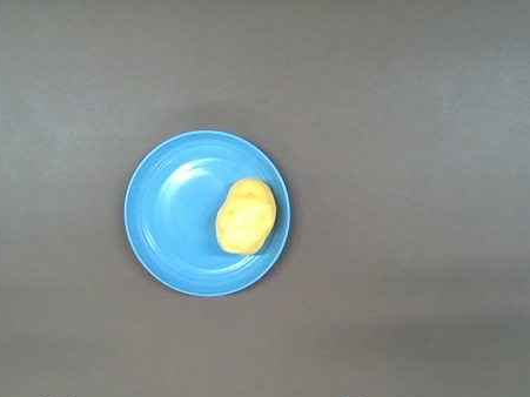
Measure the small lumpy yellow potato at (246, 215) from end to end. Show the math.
Actual size ≈ 8.8 cm
Opposite edges: (229, 251), (263, 183)
Size in the image = √((263 - 229)² + (251 - 183)²) = 76 px
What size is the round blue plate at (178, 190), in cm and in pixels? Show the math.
Actual size ≈ 19.9 cm
Opposite edges: (207, 130), (207, 295)
Size in the image = 295 - 130 = 165 px
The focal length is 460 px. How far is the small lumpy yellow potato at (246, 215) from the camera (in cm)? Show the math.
Depth = focal length × actual size / size in the image = 460 × 8.8 / 76 = 53.3 cm
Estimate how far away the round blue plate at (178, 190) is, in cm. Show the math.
Depth = focal length × actual size / size in the image = 460 × 19.9 / 165 = 55.5 cm
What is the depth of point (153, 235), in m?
0.57
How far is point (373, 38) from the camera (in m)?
0.53
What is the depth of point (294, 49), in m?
0.54
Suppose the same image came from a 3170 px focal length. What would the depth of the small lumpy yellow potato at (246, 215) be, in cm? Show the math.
Depth = focal length × actual size / size in the image = 3170 × 8.8 / 76 = 367.1 cm
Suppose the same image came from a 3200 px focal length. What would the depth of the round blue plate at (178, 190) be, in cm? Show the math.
Depth = focal length × actual size / size in the image = 3200 × 19.9 / 165 = 385.9 cm
